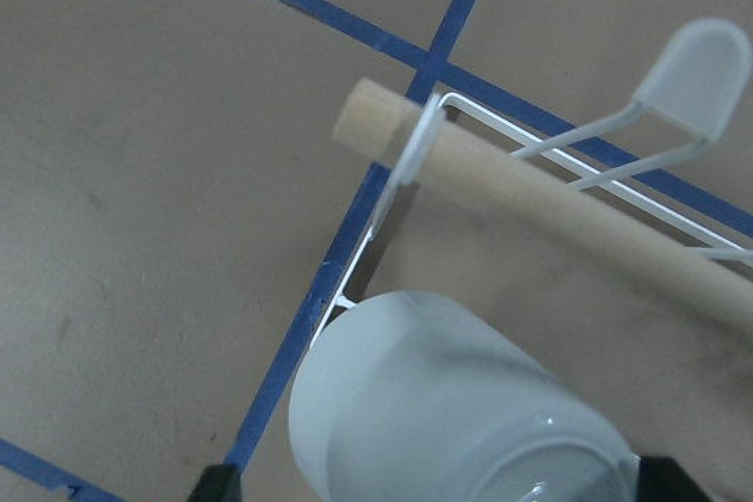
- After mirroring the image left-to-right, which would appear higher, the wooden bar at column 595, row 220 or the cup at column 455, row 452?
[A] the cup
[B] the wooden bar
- B
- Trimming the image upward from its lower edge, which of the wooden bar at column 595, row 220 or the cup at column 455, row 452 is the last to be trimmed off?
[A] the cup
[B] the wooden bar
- B
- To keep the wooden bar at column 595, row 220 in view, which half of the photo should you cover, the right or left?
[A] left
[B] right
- A
